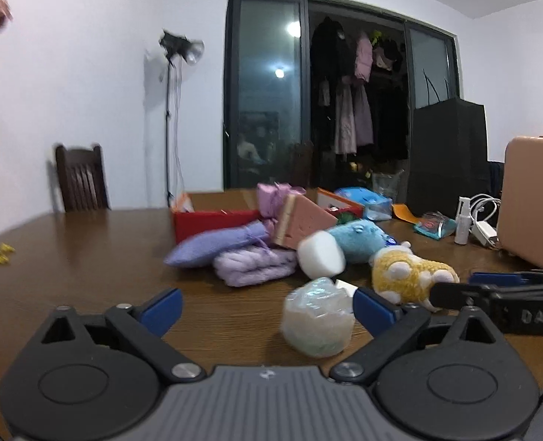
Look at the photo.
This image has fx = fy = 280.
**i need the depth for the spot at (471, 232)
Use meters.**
It's about 0.541 m away.

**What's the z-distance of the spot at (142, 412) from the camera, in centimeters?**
It's roughly 4.1 cm from the lens.

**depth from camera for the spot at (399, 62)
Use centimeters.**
Its depth is about 269.8 cm.

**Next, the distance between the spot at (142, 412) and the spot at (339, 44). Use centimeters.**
Roughly 304.0 cm in a straight line.

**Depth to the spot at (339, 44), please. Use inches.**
Around 93.0 in.

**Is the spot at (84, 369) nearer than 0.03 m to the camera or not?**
No

